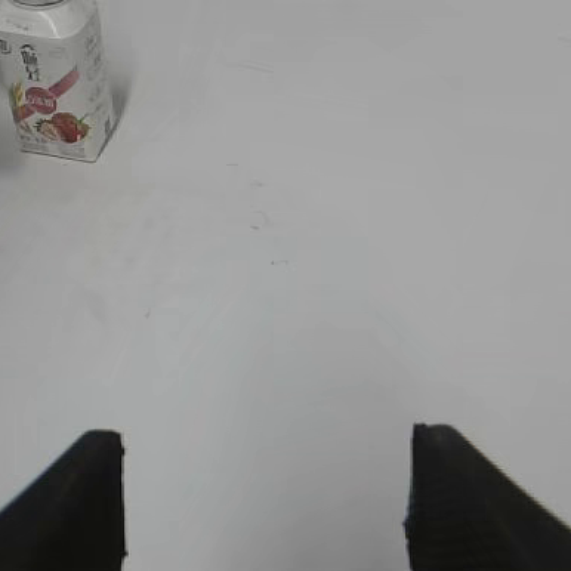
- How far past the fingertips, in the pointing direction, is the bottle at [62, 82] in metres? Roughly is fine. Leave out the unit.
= 0.37
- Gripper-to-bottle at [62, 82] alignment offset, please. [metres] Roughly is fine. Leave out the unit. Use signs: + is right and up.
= -0.12, 0.03
